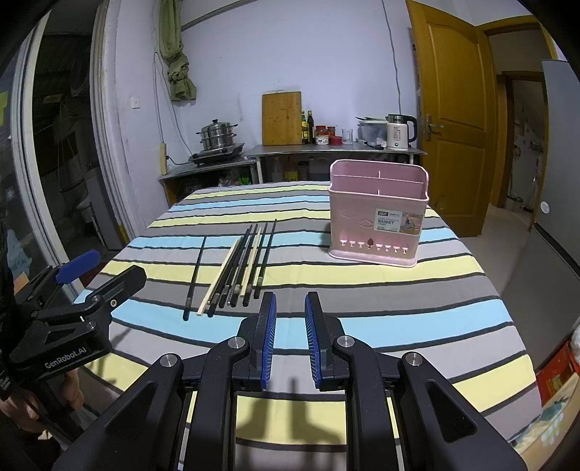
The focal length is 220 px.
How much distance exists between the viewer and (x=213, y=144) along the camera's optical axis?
139.2 centimetres

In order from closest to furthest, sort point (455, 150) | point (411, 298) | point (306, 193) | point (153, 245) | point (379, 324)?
point (379, 324) < point (411, 298) < point (153, 245) < point (306, 193) < point (455, 150)

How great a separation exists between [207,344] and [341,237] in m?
0.239

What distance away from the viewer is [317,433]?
13.3 centimetres

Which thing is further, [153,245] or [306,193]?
[306,193]

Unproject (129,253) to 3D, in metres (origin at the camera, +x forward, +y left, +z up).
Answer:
(0.422, 0.367, -0.024)

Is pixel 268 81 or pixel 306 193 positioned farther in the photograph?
pixel 268 81

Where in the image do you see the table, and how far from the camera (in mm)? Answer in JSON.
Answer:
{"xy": [398, 300], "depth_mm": 253}

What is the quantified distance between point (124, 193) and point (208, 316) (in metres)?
1.337

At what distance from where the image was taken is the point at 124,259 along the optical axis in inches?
15.72

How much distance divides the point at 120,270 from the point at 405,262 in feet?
1.750

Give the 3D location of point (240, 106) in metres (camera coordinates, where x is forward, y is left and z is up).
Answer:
(1.526, 0.385, 1.094)

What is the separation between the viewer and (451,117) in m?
1.072

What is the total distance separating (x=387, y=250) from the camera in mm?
312

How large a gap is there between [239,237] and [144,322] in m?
0.249

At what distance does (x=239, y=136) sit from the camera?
1.652m

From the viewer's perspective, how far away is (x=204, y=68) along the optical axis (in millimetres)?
1338

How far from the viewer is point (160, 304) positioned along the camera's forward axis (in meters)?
0.278
